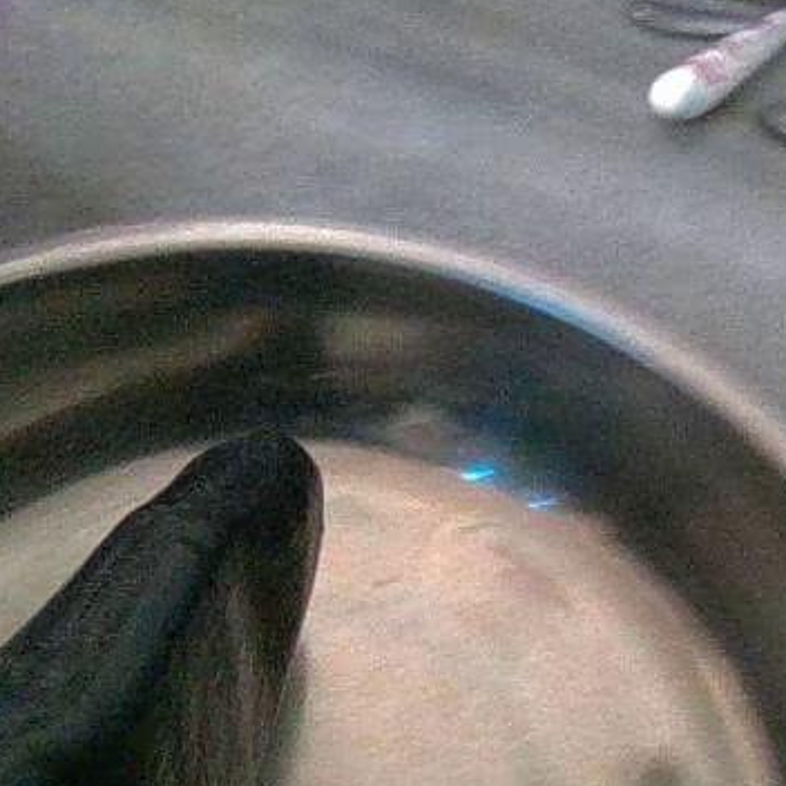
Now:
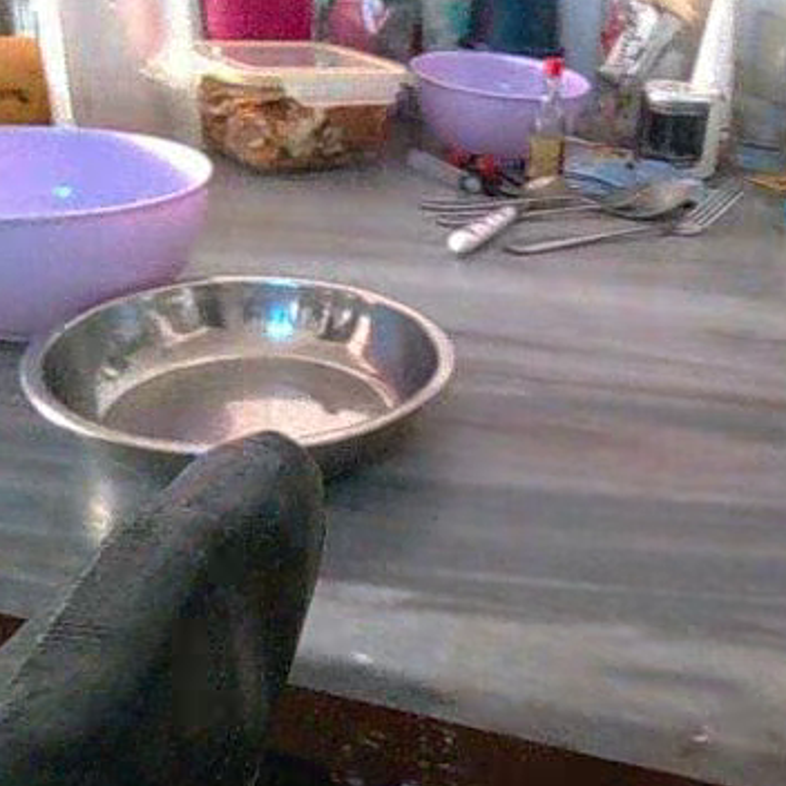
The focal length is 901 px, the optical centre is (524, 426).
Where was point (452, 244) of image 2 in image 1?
[660, 96]
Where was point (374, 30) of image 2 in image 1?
out of view
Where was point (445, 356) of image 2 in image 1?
out of view
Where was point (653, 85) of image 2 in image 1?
out of view
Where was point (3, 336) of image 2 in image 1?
out of view
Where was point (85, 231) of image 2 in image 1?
out of view
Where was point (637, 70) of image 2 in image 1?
out of view
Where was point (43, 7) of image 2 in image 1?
out of view
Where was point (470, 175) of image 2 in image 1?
out of view
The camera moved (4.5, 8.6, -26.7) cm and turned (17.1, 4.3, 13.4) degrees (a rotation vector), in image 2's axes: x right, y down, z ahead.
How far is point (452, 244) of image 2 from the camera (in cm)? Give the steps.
Same point in image 1: (660, 96)
Lens distortion: small
Without the rotation = (660, 96) rotated by (-17.1, -4.3, -13.4) degrees = (541, 364)
Parallax in y = 364 - 244 = 120 px
Pixels from centre = 364 - 426 = -62 px
Depth = (focal length · move down - pixels from centre · move ahead) / parallax = (901 · 8.6 - (-62) · (-26.7)) / 120 = (7748.6 - 1655.4) / 120 = 6093.2 / 120 = 50.8 cm
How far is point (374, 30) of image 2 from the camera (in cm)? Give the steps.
Same point in image 1: out of view, so can't triangulate
Depth ≈ 77.5 cm
